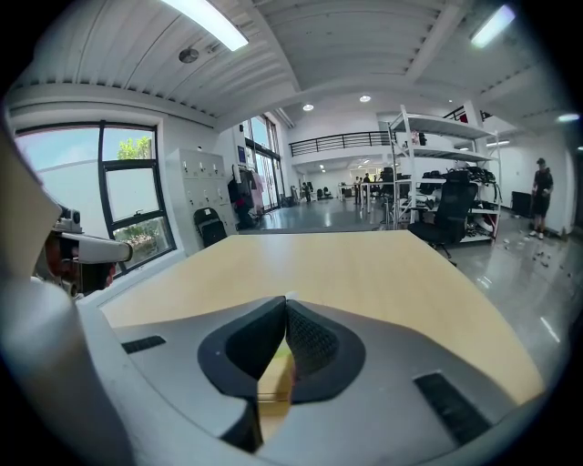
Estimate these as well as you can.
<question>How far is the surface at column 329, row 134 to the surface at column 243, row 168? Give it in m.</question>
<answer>About 3.765 m, straight-line.</answer>
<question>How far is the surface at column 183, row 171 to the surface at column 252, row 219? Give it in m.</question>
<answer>About 1.861 m, straight-line.</answer>
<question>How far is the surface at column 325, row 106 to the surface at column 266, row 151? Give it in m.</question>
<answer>About 2.994 m, straight-line.</answer>
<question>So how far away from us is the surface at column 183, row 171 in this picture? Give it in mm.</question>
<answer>1441 mm or so.</answer>
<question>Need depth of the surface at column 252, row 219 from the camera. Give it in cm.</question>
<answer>Depth: 316.4 cm.</answer>
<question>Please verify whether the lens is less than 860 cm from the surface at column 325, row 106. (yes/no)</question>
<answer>Yes.</answer>
